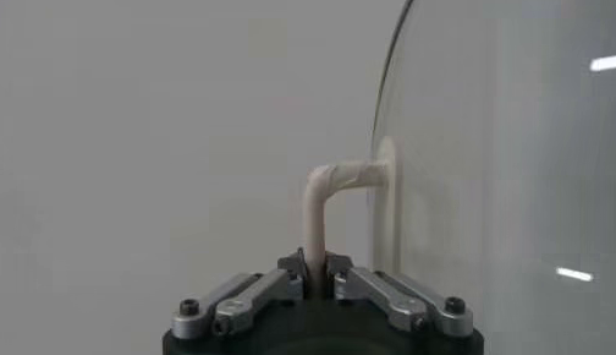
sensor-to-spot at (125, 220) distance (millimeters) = 489
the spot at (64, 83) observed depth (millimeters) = 491
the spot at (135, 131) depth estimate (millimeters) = 495
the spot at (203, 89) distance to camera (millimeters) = 505
